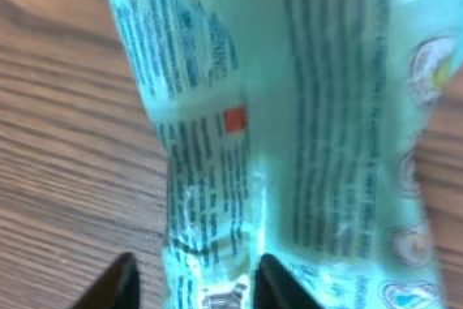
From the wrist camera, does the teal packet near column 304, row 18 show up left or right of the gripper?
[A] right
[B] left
A
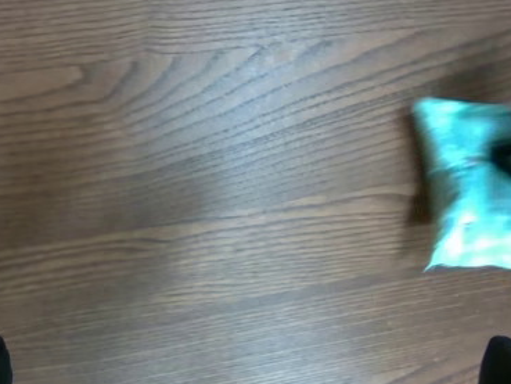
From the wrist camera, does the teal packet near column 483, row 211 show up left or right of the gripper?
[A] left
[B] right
B
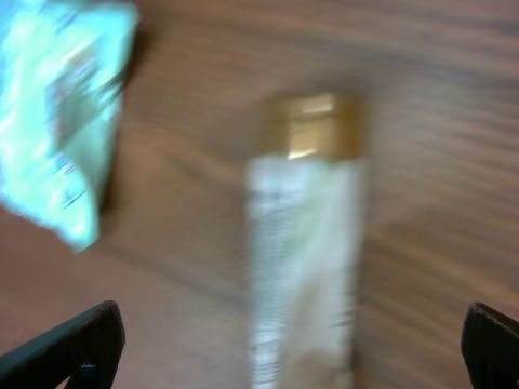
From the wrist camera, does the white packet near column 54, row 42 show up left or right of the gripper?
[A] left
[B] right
A
